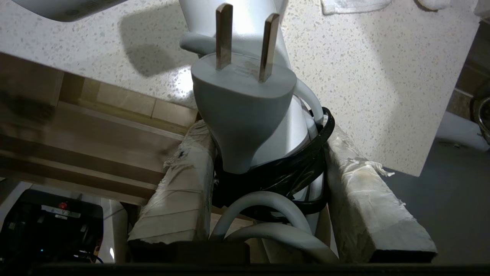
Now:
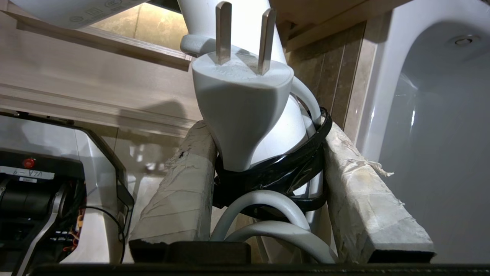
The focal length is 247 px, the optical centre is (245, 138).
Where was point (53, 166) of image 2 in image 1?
[80, 208]
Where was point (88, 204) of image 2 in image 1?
[103, 239]
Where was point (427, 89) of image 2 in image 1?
[425, 166]
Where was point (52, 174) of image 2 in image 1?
[79, 214]
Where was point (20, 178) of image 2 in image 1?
[56, 215]
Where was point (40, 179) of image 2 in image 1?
[70, 217]
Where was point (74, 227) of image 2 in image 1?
[92, 253]
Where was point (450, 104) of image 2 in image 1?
[444, 187]
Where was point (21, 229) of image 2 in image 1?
[52, 252]
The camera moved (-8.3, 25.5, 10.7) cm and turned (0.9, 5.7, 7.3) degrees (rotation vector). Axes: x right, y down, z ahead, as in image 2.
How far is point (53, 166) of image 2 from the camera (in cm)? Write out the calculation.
Match in image 1: (80, 208)
Lens distortion: small
Corrected for the turn = (80, 208) rotated by (-0.9, -5.7, -7.3) degrees = (53, 241)
Parallax in y = 241 - 166 = 75 px
Pixels from centre = 241 - 138 = 103 px
Depth = (focal length * move down - pixels from centre * move ahead) / parallax = (247 * 25.5 - 103 * 10.7) / 75 = (6298.5 - 1102.1) / 75 = 5196.4 / 75 = 69.3 cm
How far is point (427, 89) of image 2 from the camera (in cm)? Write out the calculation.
Match in image 1: (425, 166)
Lens distortion: small
Corrected for the turn = (425, 166) rotated by (-0.9, -5.7, -7.3) degrees = (392, 148)
Parallax in y = 148 - 89 = 59 px
Pixels from centre = 148 - 138 = 10 px
Depth = (focal length * move down - pixels from centre * move ahead) / parallax = (247 * 25.5 - 10 * 10.7) / 59 = (6298.5 - 107) / 59 = 6191.5 / 59 = 104.9 cm
